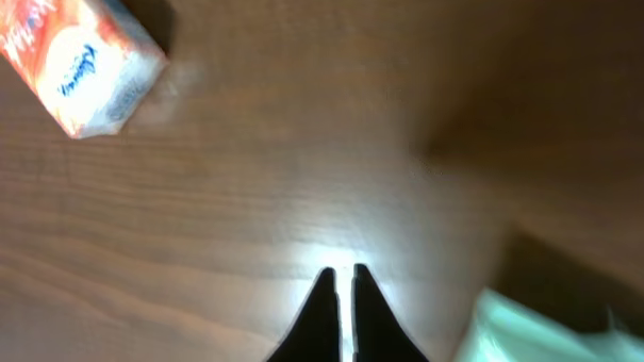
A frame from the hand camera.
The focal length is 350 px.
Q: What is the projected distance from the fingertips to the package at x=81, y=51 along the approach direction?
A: 7.4 cm forward.
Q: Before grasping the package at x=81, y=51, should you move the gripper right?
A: nope
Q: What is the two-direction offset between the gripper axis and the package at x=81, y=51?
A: 10.5 cm left, 5.7 cm up.
